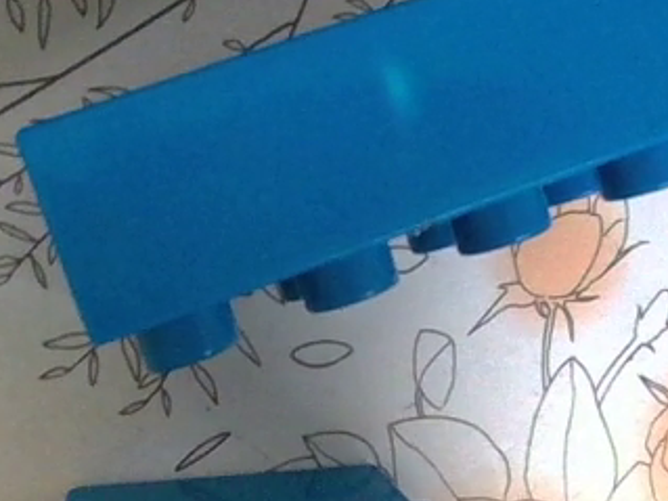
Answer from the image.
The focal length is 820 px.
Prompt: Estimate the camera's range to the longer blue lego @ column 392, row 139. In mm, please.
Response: 71 mm

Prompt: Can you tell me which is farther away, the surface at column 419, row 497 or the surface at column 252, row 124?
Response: The surface at column 419, row 497

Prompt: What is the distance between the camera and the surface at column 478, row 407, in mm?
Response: 106 mm

